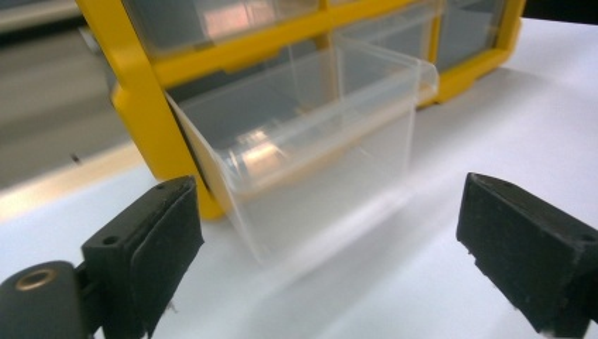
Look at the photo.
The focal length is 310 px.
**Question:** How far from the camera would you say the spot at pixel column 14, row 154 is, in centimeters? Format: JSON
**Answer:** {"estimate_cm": 114}

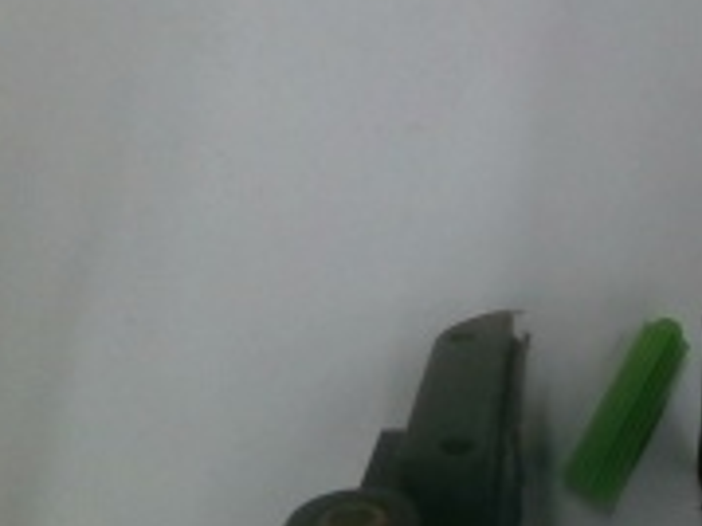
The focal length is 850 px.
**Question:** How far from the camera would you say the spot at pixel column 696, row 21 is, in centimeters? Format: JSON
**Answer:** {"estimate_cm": 13}

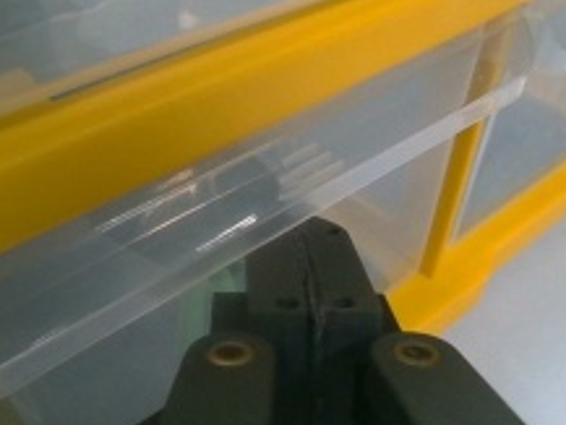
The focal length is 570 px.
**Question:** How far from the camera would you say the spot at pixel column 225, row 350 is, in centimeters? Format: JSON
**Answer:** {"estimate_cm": 7}

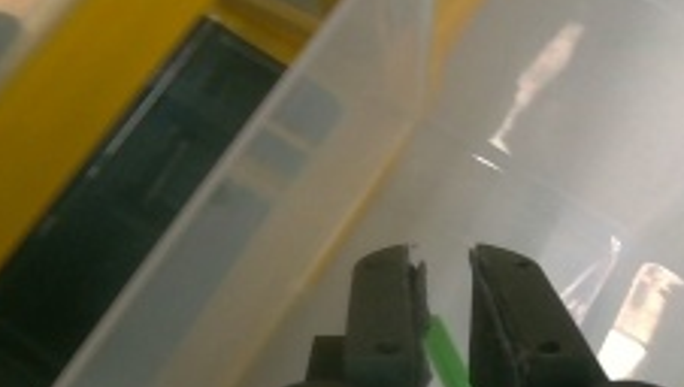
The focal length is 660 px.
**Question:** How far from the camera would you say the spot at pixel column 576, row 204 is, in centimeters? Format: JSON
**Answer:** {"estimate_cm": 19}

